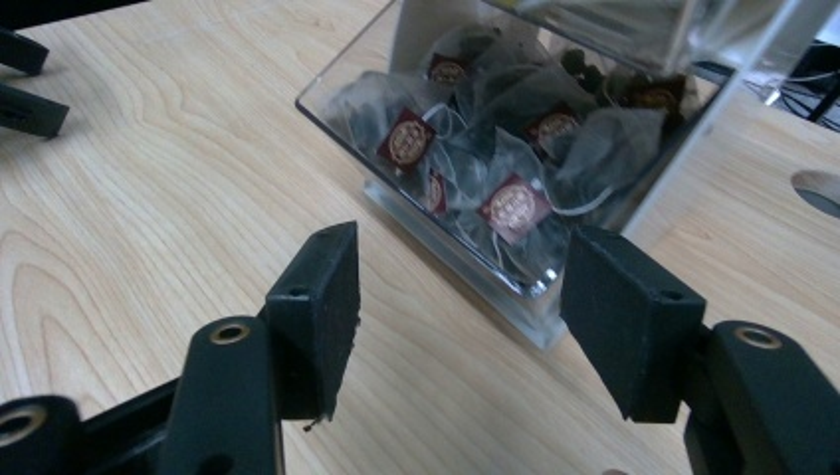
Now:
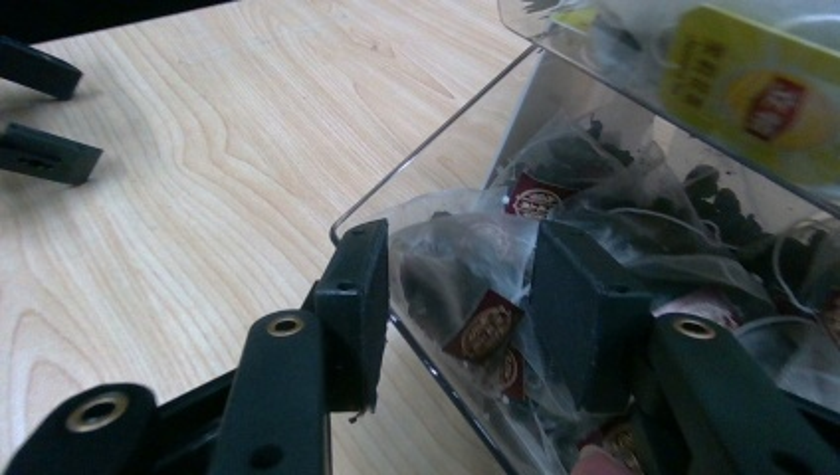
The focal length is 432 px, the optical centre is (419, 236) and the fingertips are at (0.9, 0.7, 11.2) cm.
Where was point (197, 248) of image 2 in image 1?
[156, 180]
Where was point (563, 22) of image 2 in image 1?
out of view
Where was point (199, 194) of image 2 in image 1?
[157, 141]
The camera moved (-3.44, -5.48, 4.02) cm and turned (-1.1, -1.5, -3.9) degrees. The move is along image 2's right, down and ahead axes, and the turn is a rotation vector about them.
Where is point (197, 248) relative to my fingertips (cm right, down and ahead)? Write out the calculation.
In image 1: (156, 180)
Lens distortion: small
Corrected for the turn = (156, 180) rotated by (1.1, 1.5, 3.9) degrees = (175, 155)
Disparity in y = 155 − 248 = -93 px
Pixels from centre = 155 − 236 = -81 px
Depth = (focal length × move down − pixels from centre × move ahead) / disparity = (432 × (-5.48) − (-81) × 4.02) / (-93) = (-2367.36 − (-325.62)) / (-93) = -2041.74 / (-93) = 22.0 cm
Right of the camera = (x − centre x) × depth / focal length = (197 − 419) × 22.0 / 432 = -11.3 cm
Down from the camera = (y − centre y) × depth / focal length = (248 − 236) × 22.0 / 432 = 0.6 cm
Offset = (right, down, depth) − fingertips = (-11.3, 0.6, 22.0) − (0.9, 0.7, 11.2) = (-12.2, -0.1, 10.8) cm
Would closing now pinch that exact spot? no
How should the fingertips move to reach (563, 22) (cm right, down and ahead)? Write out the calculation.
In image 1: out of view, so can't triangulate
Depth by eye ≈ 9.8 cm
Right of the camera = (x − centre x) × depth / focal length = (563 − 419) × 9.8 / 432 = 3.3 cm
Down from the camera = (y − centre y) × depth / focal length = (22 − 236) × 9.8 / 432 = -4.9 cm
Offset = (right, down, depth) − fingertips = (3.3, -4.9, 9.8) − (0.9, 0.7, 11.2) = (2.4, -5.6, -1.4) cm
Would closing now pinch that exact spot? no
